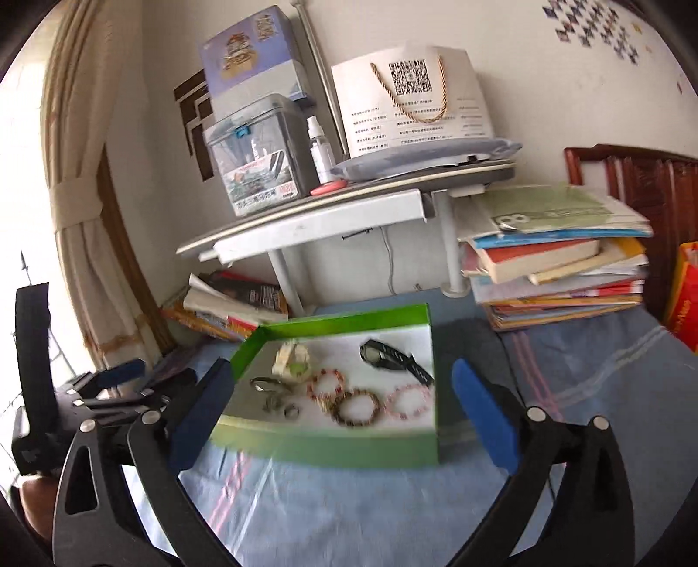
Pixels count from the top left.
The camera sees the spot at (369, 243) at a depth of 57 centimetres.
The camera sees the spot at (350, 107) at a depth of 36 centimetres.
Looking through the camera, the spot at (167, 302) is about 56 centimetres away.
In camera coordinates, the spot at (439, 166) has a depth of 25 centimetres.
